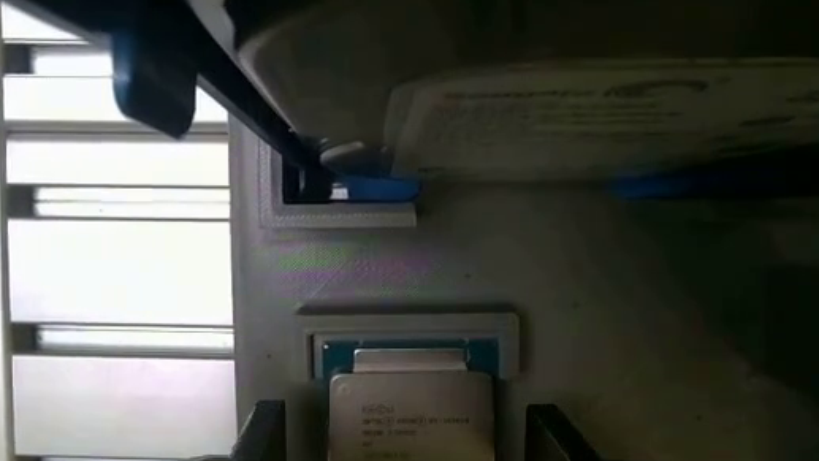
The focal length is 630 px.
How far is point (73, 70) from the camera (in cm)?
17.6
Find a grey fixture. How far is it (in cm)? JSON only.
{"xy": [506, 342], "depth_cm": 15.9}
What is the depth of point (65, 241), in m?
0.178
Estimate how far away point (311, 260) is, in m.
0.169
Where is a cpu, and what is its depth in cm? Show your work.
Location: (411, 438)
Opposite edges: (328, 438), (495, 438)
Apparent span = 495 - 328 = 167 px
Physical span ≈ 4.2 cm
Distance = focal length × physical span / apparent span = 630 × 4.2 / 167 = 15.8 cm
